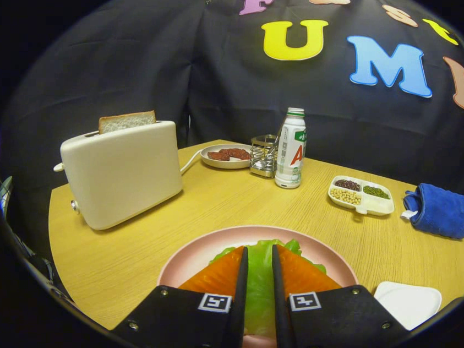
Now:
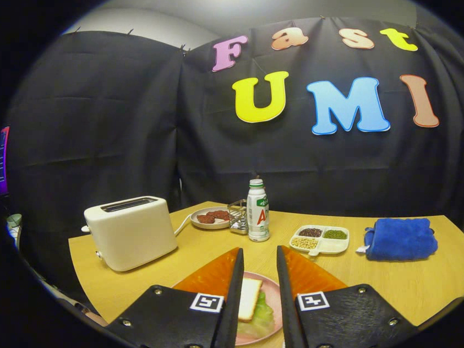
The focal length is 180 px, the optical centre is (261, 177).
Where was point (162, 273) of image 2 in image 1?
[160, 229]
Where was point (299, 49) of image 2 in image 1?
[339, 7]
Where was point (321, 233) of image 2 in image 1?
[359, 187]
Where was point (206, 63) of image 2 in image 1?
[232, 8]
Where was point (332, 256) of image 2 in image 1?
[378, 218]
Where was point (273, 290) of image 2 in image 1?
[327, 259]
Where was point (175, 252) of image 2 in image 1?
[178, 198]
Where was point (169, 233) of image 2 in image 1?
[173, 170]
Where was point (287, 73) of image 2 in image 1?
[325, 22]
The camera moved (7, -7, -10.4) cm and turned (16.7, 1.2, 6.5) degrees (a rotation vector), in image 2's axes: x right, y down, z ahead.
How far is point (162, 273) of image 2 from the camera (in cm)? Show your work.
In image 1: (160, 229)
Lens distortion: too large to triangulate
Depth by eye ≈ 31.1 cm
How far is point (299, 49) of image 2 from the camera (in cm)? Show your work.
In image 1: (339, 7)
Lens distortion: too large to triangulate
Depth by eye ≈ 70.8 cm
